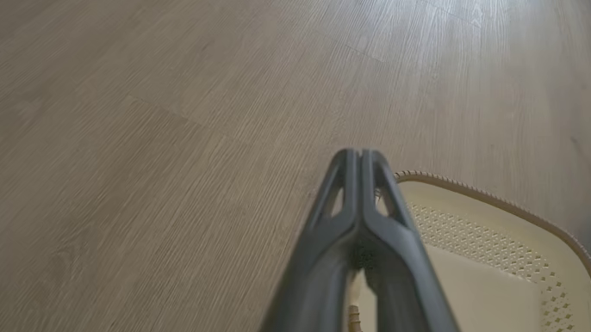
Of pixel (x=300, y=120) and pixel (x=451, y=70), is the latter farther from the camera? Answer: Yes
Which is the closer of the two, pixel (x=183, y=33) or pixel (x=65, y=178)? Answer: pixel (x=65, y=178)
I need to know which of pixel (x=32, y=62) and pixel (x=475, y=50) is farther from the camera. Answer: pixel (x=475, y=50)
